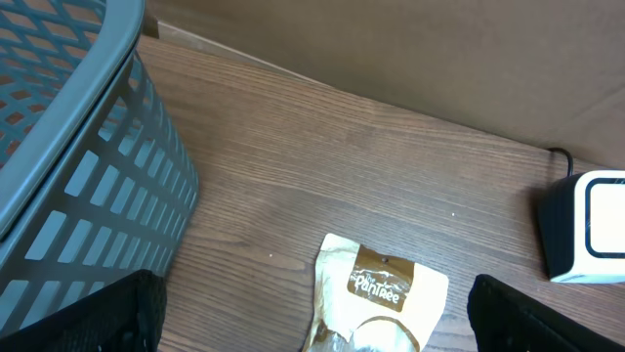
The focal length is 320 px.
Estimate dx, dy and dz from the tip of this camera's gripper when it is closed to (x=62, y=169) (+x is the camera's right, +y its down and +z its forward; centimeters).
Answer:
(-11.4, -3.7, 4.9)

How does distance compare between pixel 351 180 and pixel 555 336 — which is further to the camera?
pixel 351 180

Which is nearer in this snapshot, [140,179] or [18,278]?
[18,278]

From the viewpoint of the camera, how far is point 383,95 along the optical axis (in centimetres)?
47.8

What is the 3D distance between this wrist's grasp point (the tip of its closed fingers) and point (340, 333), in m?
0.275

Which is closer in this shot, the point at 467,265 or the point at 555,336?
the point at 555,336

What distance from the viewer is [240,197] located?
0.420 m

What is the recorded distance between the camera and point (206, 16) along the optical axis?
0.497 m

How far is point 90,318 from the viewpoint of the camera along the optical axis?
0.222 feet

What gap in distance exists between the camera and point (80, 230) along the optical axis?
0.185 m

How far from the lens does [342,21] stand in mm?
400

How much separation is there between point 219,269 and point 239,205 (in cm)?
8.2

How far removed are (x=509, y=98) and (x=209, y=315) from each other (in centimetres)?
45.3

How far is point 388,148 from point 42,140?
38.5 cm

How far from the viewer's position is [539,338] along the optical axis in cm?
6.7

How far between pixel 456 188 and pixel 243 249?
0.292 m

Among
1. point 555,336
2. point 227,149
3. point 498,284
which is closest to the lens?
point 555,336

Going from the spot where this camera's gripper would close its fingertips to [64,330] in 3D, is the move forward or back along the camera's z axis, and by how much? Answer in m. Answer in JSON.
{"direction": "back", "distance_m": 0.034}

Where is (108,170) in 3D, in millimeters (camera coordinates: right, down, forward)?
(-130, -4, 200)

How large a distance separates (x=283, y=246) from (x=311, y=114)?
7.63 inches

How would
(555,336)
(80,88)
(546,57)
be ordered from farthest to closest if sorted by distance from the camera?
(546,57)
(80,88)
(555,336)

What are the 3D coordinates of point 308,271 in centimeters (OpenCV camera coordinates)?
(-0.7, 11.5, 38.7)

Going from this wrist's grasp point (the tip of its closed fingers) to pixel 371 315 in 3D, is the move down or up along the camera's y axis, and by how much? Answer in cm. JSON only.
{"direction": "down", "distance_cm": 11.9}

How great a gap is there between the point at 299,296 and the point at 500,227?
10.75 inches

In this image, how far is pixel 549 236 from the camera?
1.250ft

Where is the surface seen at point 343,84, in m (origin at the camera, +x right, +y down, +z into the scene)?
(0.047, -0.146, 0.504)

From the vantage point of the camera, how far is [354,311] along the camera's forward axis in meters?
0.347
